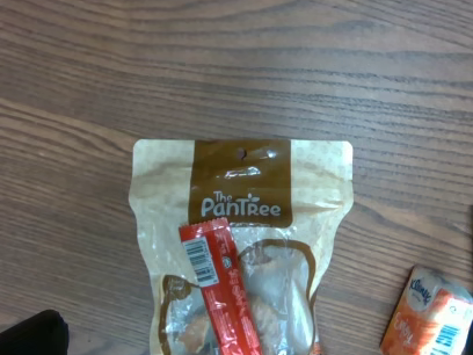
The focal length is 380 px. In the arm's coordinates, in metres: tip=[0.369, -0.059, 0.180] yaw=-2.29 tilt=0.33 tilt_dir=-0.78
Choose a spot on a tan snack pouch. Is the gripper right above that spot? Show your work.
Tan snack pouch: at (240, 222)
Going straight down, the gripper lands at: (255, 218)
Error right in the picture ≈ -0.010 m
Error up in the picture ≈ -0.002 m
Picture right, in the arm's axes = (cos(yaw), sin(yaw)) = (cos(-2.29), sin(-2.29)) = (-0.659, -0.752)
Picture up, in the arm's axes = (-sin(yaw), cos(yaw)) = (0.752, -0.659)
Move = error right × picture right + error up × picture up = -0.010 × (-0.659, -0.752) + (-0.002) × (0.752, -0.659) = (0.005, 0.009) m
Goal = tip + move = (0.369, -0.059) + (0.005, 0.009) = (0.374, -0.050) m
Distance to move = √(0.005² + 0.009²) = 0.010 m
Lined up (within 0.02 m)? 0.010 < 0.02, so yes
